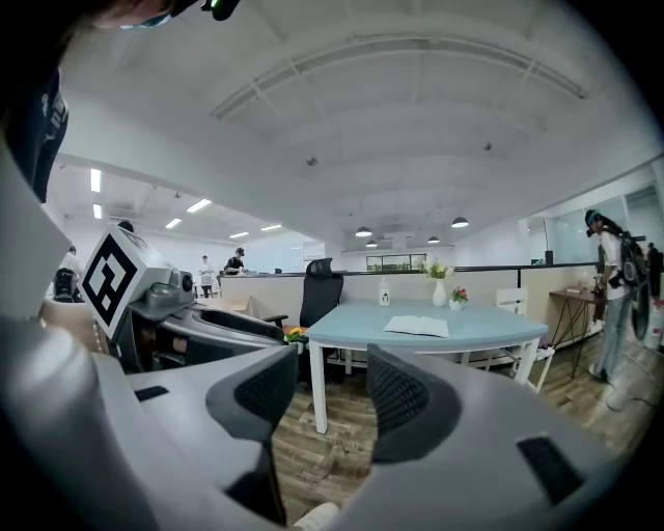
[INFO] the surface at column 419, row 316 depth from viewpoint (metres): 0.81
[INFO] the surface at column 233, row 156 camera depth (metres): 2.04
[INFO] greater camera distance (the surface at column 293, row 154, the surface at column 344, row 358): surface at column 293, row 154
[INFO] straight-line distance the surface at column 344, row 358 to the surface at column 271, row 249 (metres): 5.71
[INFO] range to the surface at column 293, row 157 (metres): 2.96
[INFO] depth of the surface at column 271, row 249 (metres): 6.21
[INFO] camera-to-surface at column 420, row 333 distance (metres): 0.59
